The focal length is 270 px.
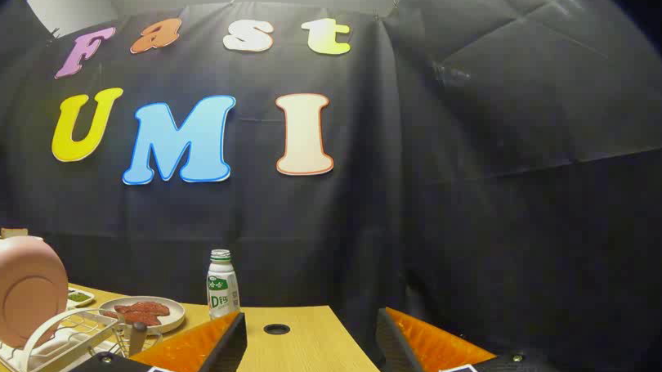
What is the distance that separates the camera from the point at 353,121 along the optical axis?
833mm

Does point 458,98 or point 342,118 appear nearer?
point 458,98

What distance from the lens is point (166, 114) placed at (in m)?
0.707

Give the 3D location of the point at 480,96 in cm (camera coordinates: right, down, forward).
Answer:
(39.2, -27.5, 58.7)

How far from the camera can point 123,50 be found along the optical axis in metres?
0.715

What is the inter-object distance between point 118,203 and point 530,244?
1.066m

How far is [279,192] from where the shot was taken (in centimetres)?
72.2

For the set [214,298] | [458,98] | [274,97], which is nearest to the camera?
[214,298]

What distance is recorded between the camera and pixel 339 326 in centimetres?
43.3

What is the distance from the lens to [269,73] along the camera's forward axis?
83.1 cm

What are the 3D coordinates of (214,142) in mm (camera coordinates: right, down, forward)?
(-335, -151, 720)

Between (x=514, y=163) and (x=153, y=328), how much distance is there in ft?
2.705

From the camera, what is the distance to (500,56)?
1.640 ft

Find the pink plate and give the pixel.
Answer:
(19,289)

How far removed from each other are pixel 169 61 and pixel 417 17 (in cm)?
95.3

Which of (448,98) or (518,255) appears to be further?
(448,98)

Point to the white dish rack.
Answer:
(54, 340)

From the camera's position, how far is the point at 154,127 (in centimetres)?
68.8

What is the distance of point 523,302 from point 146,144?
110.4 centimetres
